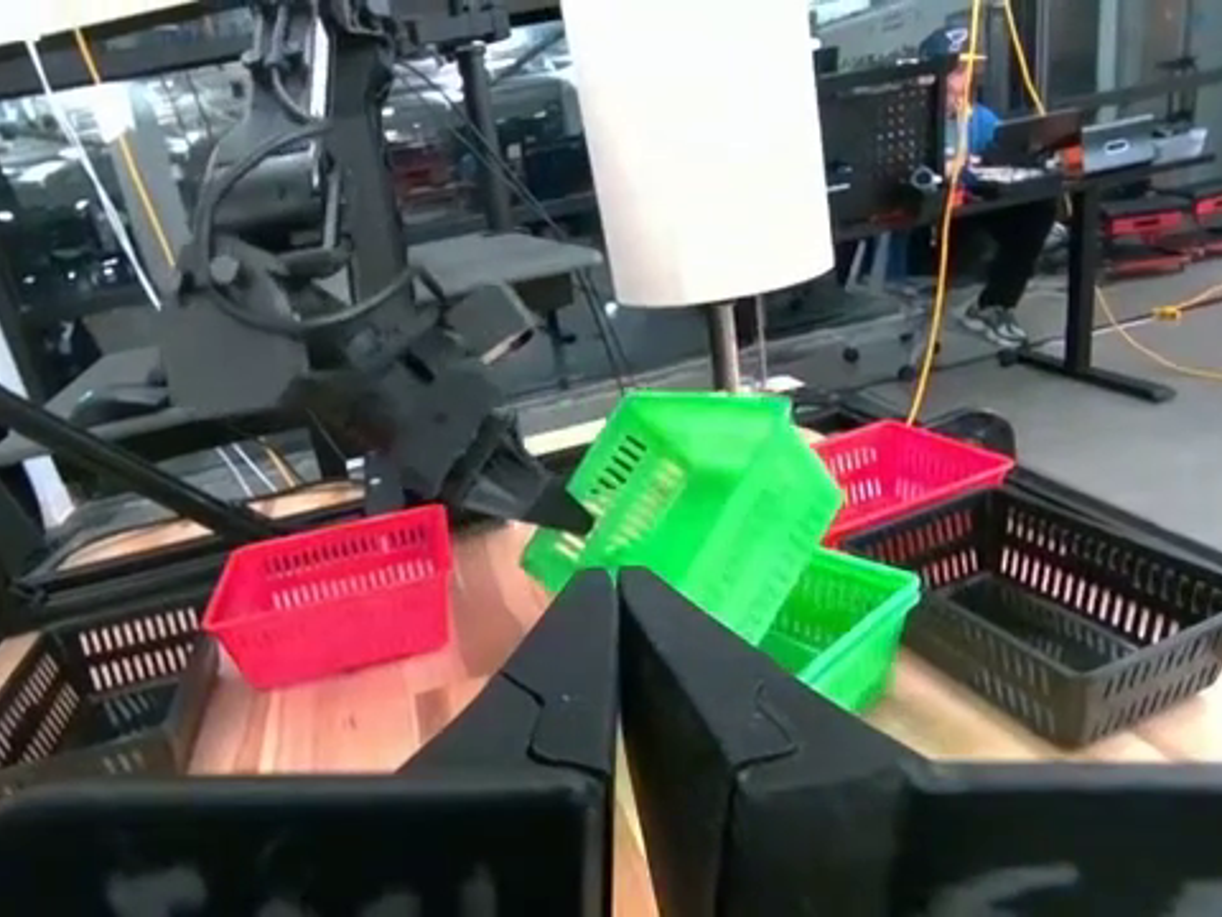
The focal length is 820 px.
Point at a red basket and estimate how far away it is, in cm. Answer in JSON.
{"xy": [329, 602], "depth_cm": 49.3}
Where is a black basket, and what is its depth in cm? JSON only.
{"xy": [1080, 625], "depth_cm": 43.0}
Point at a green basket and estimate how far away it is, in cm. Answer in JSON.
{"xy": [658, 482], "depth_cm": 41.7}
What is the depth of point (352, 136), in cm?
41.7
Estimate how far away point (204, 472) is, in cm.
105.4
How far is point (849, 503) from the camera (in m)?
0.595
